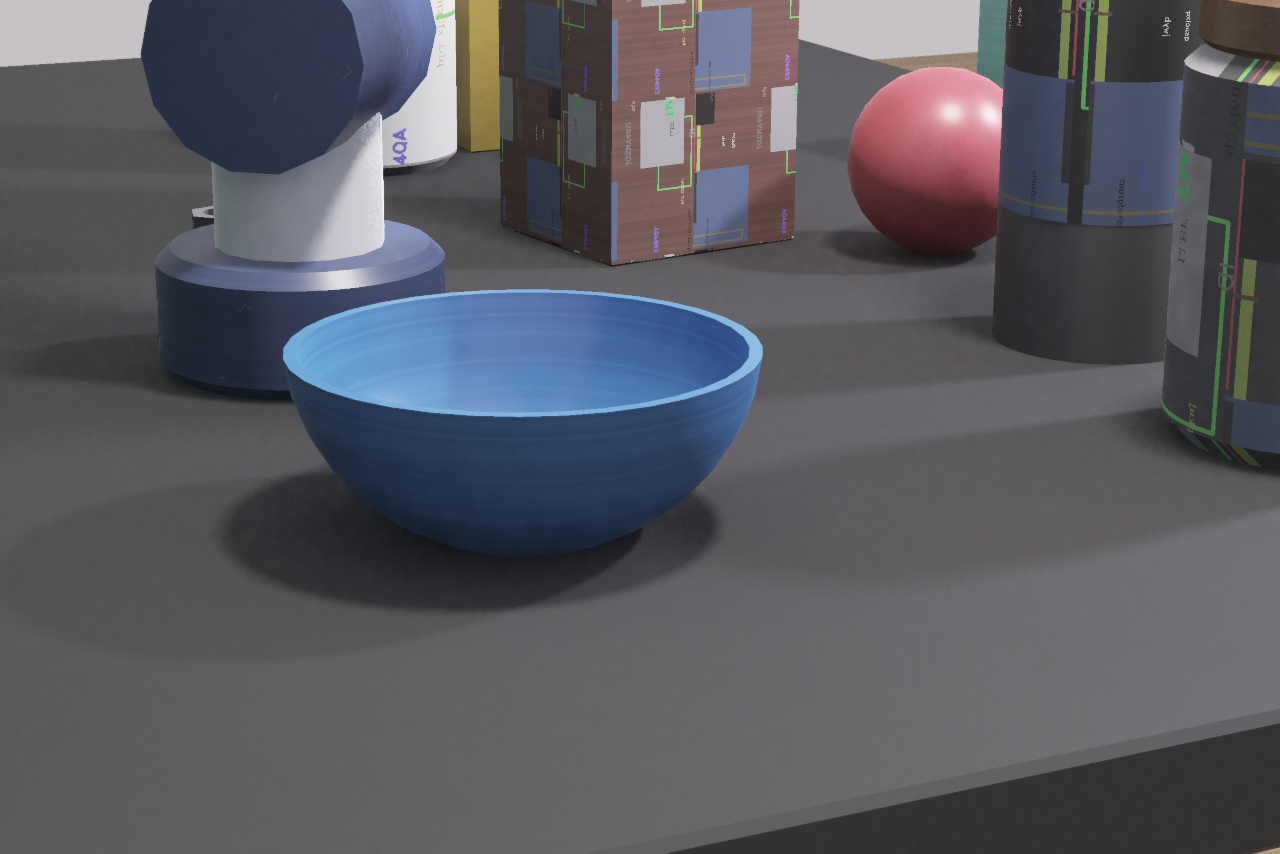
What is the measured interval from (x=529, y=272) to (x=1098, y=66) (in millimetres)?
209

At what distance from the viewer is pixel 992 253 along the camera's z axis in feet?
2.832

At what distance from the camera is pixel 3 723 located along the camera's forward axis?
0.489 metres

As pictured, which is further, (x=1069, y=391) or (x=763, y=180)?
(x=763, y=180)

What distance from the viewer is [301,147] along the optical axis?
2.215 feet

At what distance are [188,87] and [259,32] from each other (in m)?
0.025

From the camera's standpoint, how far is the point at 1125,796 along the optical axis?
48.5 centimetres

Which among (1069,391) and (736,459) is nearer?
(736,459)

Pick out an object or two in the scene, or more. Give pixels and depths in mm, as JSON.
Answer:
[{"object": "ball", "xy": [930, 160], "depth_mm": 826}]

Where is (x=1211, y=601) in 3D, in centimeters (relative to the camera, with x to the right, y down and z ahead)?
(12.2, 3.7, 55.4)

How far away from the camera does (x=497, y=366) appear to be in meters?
0.638

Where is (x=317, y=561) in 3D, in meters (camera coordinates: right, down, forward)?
(-0.071, 0.030, 0.575)

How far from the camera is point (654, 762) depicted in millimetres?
474

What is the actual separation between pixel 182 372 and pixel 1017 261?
0.775 ft

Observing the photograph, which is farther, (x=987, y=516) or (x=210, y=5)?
(x=210, y=5)

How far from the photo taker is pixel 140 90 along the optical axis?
1.157 metres

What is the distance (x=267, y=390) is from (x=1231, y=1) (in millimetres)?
266

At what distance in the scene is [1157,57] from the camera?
708 mm
